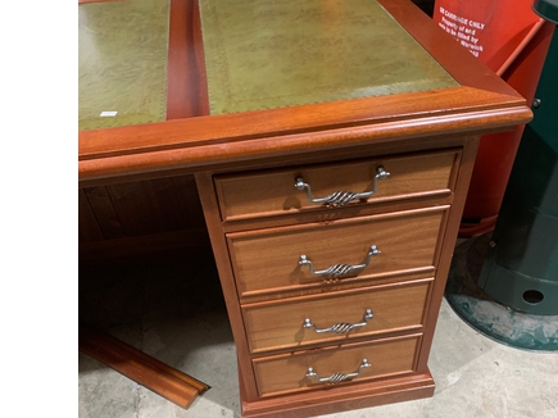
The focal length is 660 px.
What distance is point [208, 139] from the camera at, in millimetres? A rough figure will do.
=> About 982 mm.
What depth does the camera see the green barrel lid at, in millimetres? A rough figure will do.
=> About 1275 mm.
The green barrel lid @ [548, 1] to the wooden drawer front @ [330, 183], how far, in millimetres? A rough figure will do.
=> About 597 mm.
What depth would a depth sensor at the camera report for the green leather desk insert @ [307, 48], in millimetres? A rough figure will do.
=> About 1196 mm.
Depth estimate for point [198, 86], please. Answer in millimetres. A rough figure will do.
=> About 1094 mm.
Please report the distance between the lens and the desk top. Answer in millimetres. A rough figure will do.
=> About 1130 mm.
